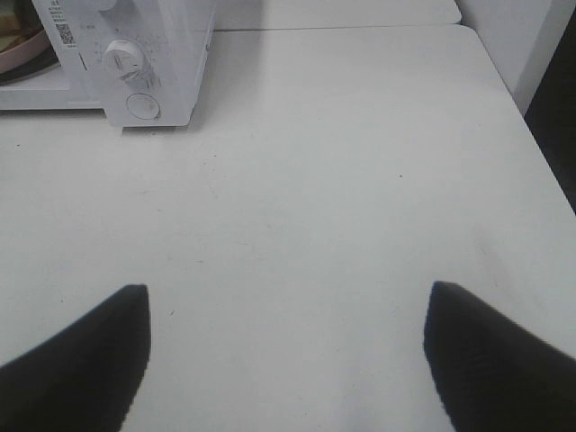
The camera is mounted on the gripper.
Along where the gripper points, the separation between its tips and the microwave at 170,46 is 37.4 centimetres.
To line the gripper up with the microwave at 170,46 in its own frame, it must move 5.3 centimetres up.
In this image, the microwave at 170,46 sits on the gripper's left.
